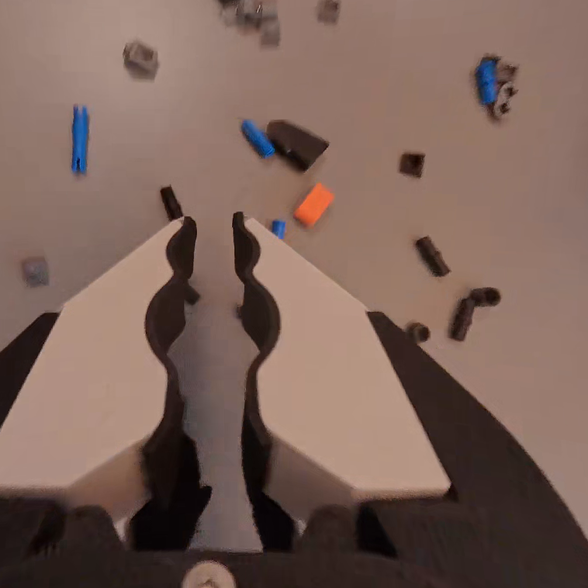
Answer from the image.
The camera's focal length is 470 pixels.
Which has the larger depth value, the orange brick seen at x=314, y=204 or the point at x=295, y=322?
orange brick seen at x=314, y=204
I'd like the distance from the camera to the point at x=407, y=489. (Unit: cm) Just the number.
6.9
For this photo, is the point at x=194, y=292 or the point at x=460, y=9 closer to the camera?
point at x=194, y=292
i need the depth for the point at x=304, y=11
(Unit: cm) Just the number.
18.7
